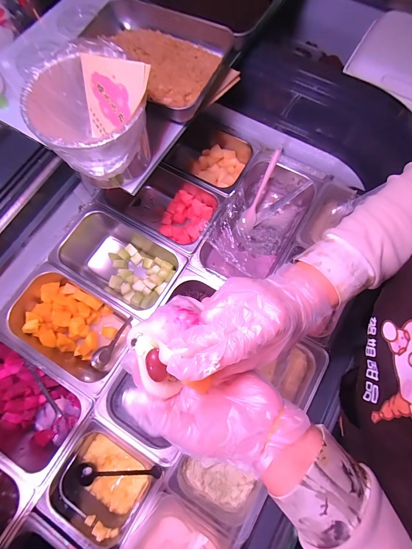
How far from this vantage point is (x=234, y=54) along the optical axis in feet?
1.613

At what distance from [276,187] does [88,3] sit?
52.4 cm

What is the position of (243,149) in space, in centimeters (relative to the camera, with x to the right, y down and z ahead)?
(9.3, -30.8, 66.6)

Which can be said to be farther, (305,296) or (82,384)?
(82,384)

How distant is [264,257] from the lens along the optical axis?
0.616 metres

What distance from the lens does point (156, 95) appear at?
1.500 feet

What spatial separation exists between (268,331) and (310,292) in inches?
3.14

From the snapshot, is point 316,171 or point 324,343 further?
point 316,171

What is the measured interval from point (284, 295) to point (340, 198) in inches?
18.25

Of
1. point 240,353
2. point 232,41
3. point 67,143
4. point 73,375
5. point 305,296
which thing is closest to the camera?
point 240,353

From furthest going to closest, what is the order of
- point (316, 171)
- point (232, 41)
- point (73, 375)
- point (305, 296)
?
point (316, 171) → point (73, 375) → point (232, 41) → point (305, 296)

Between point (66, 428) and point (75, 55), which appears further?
point (66, 428)

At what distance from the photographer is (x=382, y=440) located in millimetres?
251

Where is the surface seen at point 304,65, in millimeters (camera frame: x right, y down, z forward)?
(190, -400, 519)

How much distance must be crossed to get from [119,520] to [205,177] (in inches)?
28.59

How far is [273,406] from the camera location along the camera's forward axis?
0.812 ft

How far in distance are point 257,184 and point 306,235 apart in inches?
8.06

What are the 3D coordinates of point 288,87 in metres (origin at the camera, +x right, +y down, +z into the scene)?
(0.165, -0.375, 0.542)

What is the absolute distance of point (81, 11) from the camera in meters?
0.502

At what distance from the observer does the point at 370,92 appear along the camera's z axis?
1.633 ft

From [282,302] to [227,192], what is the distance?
16.37 inches

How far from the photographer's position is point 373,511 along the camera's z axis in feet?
0.709

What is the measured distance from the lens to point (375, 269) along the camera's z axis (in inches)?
11.30
